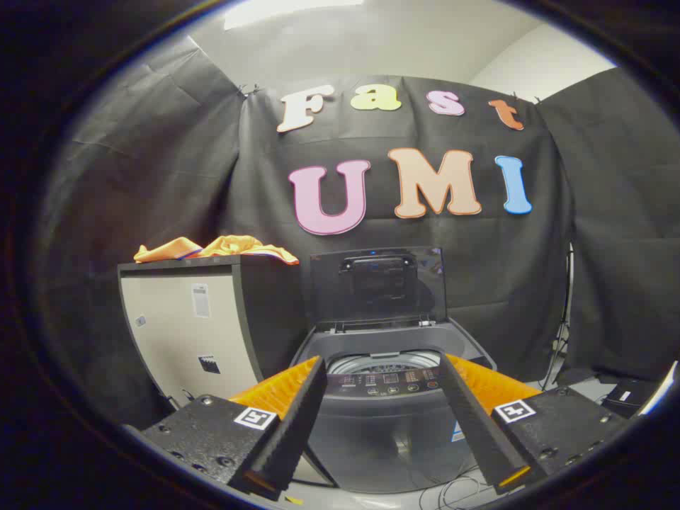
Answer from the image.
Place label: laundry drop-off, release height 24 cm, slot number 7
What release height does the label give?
24 cm

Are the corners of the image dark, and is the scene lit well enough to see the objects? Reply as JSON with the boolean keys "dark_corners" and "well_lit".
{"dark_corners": true, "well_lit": true}

Under 100 centimeters from the camera, pixel 399,293? Yes or no?
yes

quick check: pixel 553,265 or pixel 282,270 closer to cam?
That would be pixel 282,270.

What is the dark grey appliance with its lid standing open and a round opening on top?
A washing machine

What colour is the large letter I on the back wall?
The large letter I is blue.

checking depth order, pixel 426,101 or the orange clothes at 215,249 nearer the camera?
Going with the orange clothes at 215,249.

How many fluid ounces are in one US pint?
16 fluid ounces

Using depth, how far is pixel 399,293 from the orange clothes at 215,249? Use cm.
That's roughly 44.9 centimeters.

